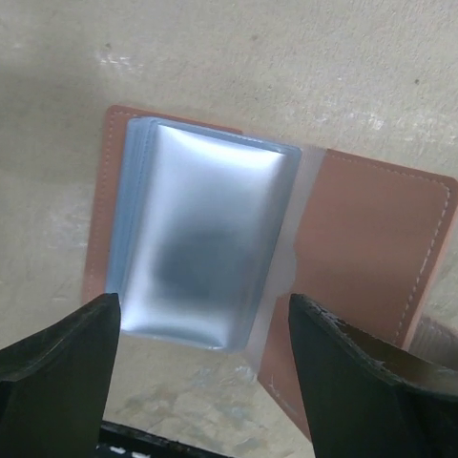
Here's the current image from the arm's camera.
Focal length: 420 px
The approach depth from the fingertips to the reddish-brown card holder at 369,239 is about 0.9 cm.
Depth-wise, along the approach, the credit cards at 207,229 lies in front of the fingers by 3.9 cm.
Relative to my fingers, the reddish-brown card holder at 369,239 is on my right.
